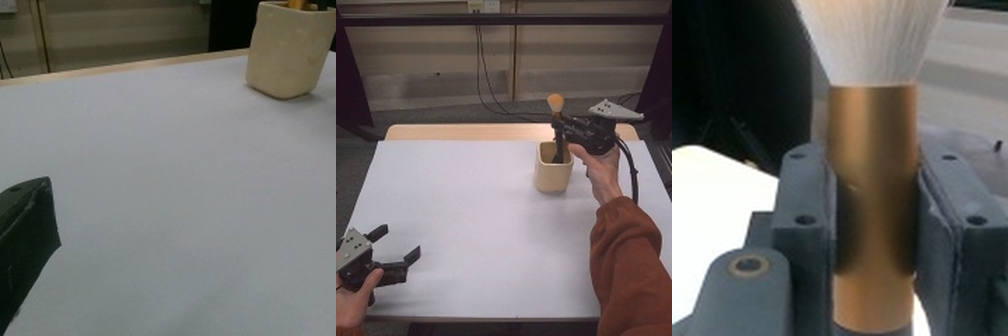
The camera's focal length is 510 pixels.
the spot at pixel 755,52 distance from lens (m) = 1.42
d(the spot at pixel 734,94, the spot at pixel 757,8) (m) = 0.34
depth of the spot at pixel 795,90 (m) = 1.38
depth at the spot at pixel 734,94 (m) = 1.58
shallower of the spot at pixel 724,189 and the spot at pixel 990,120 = spot at pixel 724,189
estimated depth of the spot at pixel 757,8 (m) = 1.33
